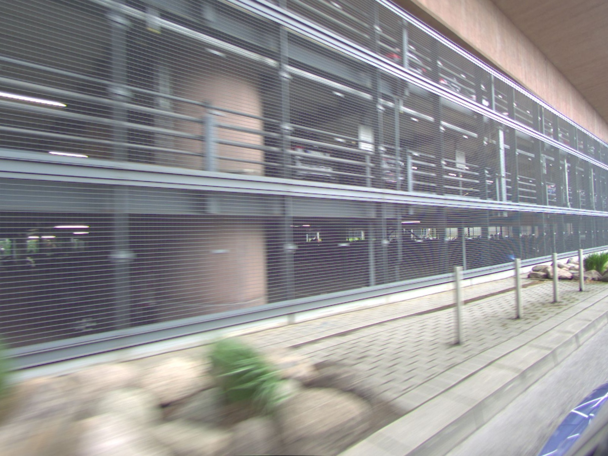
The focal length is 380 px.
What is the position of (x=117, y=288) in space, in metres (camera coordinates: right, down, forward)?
(-4.79, 1.49, 9.41)

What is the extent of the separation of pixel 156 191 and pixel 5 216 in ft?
5.17

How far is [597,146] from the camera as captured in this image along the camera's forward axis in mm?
20209

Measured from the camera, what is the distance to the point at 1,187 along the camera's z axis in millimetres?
3588

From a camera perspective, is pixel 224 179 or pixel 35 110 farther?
pixel 224 179

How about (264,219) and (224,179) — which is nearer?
(224,179)

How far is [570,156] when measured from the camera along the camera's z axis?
16.9 meters

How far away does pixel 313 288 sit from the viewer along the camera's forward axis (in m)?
11.8

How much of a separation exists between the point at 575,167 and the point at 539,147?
16.1 feet

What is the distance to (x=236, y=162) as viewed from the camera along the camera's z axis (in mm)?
6166

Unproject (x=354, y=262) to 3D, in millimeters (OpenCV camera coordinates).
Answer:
(874, 589, 6754)

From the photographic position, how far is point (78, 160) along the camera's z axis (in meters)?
3.79

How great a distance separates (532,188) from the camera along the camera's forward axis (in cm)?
1352

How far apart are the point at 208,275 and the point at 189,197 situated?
142 cm

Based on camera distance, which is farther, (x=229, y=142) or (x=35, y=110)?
(x=229, y=142)

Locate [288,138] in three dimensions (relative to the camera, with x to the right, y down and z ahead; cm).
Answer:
(-25, -135, 593)

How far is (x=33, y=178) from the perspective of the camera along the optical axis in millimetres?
3565

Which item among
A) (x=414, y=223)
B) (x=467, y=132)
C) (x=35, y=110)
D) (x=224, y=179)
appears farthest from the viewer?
(x=467, y=132)

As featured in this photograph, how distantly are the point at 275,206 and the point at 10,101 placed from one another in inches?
140

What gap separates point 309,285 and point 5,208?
9.78 meters

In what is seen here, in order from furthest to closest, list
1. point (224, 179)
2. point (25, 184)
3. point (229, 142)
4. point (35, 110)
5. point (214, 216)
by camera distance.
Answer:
point (214, 216)
point (229, 142)
point (224, 179)
point (35, 110)
point (25, 184)

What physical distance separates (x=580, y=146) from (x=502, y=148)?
8.85 meters

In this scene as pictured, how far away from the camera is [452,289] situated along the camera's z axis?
899 cm
